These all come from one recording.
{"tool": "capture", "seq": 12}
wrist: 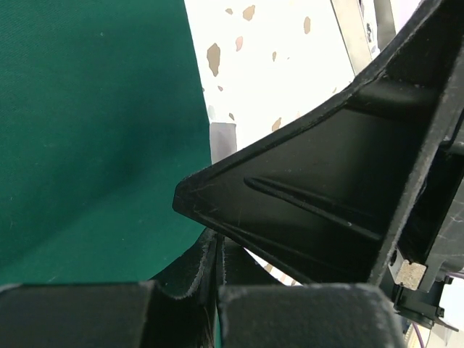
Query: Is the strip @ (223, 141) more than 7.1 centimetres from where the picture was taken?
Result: yes
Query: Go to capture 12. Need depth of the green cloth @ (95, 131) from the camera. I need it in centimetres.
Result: 16.9 centimetres
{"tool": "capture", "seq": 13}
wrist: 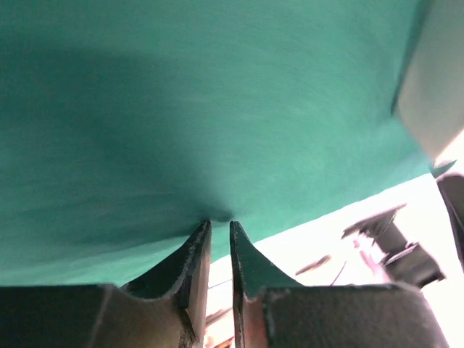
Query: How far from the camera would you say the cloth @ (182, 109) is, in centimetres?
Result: 9.4 centimetres
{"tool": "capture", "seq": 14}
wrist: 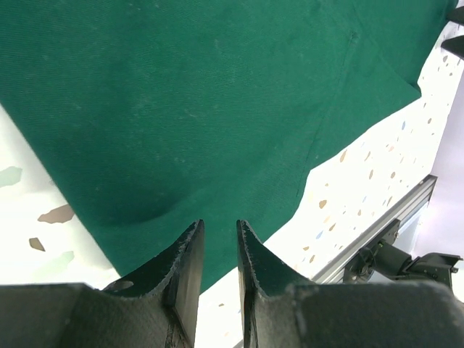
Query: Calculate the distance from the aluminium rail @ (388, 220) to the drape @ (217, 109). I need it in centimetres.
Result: 54.4 centimetres
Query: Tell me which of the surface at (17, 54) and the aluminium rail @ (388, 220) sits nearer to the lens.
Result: the surface at (17, 54)
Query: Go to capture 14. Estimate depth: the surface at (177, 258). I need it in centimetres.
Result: 9.3 centimetres
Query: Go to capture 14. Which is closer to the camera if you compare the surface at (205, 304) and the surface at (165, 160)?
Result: the surface at (165, 160)
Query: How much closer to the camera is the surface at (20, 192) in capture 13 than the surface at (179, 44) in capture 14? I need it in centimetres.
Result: 7.3 centimetres
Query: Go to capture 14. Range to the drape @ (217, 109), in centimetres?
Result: 18.8 centimetres
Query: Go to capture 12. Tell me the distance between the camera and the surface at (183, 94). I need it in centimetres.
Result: 20.8 centimetres
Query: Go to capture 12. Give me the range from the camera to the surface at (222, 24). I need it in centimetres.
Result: 22.6 centimetres
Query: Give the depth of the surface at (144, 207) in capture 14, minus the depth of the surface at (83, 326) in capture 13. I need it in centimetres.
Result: 14.6 centimetres
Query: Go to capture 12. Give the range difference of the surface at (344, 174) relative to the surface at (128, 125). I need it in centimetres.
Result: -9.4 centimetres
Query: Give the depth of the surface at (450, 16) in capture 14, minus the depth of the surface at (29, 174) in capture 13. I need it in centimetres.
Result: 28.9 centimetres
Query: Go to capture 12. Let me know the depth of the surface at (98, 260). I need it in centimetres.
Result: 18.3 centimetres
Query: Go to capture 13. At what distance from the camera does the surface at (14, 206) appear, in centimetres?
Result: 8.9 centimetres
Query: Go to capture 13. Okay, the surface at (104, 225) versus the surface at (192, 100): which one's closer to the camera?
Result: the surface at (192, 100)
